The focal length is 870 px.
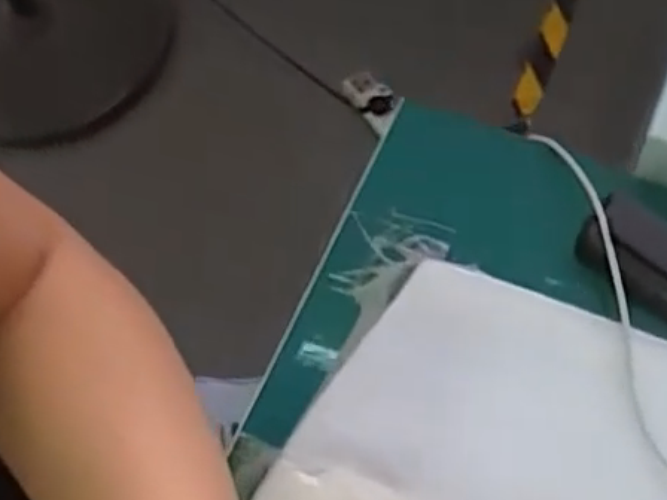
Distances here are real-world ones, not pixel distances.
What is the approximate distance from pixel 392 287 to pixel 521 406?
107 millimetres

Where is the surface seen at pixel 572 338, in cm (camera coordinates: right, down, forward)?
(13.5, 5.0, 47.5)

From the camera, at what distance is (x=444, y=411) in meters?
0.48

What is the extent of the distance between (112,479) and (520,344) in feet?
0.78

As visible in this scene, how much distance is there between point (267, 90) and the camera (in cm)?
151.5

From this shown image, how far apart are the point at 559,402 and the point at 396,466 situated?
96 millimetres

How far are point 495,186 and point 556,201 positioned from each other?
0.140 feet

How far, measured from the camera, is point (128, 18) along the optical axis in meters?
1.51

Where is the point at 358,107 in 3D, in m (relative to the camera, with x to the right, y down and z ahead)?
(0.047, -0.238, 1.494)

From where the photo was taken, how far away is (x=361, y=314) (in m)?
0.52

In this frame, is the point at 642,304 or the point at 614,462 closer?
the point at 614,462

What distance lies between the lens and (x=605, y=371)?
46.5cm

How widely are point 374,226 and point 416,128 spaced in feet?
0.26

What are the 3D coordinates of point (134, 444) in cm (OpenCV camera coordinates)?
(-7.4, 7.5, 34.6)

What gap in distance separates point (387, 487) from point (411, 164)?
22.7cm

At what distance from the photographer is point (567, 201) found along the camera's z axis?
22.19 inches

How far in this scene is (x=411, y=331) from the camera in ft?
1.63

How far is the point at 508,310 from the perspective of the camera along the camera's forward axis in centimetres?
49.2

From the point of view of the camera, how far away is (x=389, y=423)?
0.48 metres
